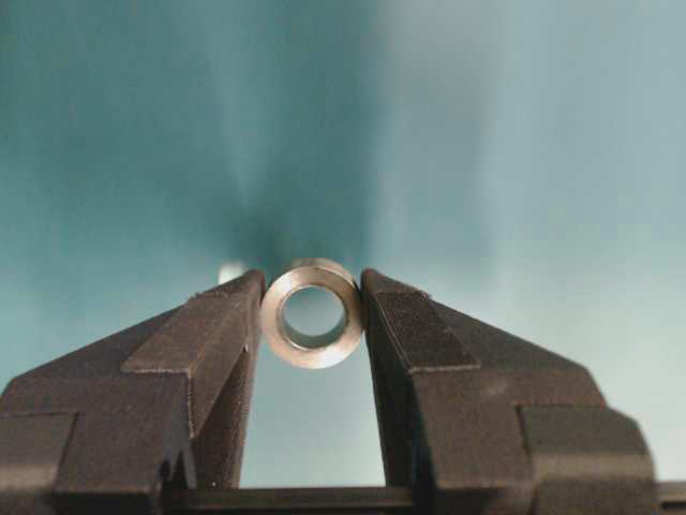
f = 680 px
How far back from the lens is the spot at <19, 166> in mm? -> About 169 mm from the camera.
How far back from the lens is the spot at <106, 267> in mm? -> About 175 mm from the camera.
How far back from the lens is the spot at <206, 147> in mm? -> About 170 mm from the camera.
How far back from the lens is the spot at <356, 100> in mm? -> About 169 mm from the camera.
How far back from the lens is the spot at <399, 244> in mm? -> About 177 mm from the camera.
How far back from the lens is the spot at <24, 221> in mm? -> About 172 mm from the camera.
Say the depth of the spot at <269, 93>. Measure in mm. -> It's 168 mm away.
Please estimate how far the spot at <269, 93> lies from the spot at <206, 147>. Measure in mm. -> The distance is about 21 mm.
